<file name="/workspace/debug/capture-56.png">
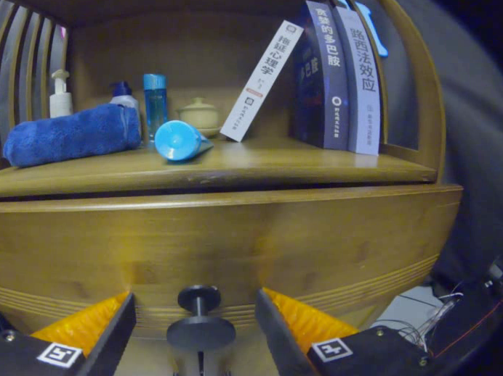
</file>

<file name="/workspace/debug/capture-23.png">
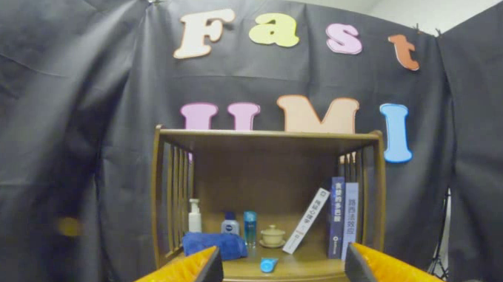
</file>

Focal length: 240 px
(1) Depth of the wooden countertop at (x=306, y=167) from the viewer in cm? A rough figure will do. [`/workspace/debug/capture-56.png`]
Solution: about 17 cm
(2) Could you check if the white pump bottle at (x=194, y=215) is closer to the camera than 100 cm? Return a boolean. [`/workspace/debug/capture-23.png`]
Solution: true
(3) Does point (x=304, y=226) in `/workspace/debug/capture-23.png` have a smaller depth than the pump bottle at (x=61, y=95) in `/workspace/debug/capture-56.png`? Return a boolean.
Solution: false
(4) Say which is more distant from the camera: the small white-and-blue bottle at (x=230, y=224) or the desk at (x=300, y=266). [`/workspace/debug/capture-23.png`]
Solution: the small white-and-blue bottle
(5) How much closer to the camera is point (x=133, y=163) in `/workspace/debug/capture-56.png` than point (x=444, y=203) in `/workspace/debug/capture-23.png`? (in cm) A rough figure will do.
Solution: 73 cm
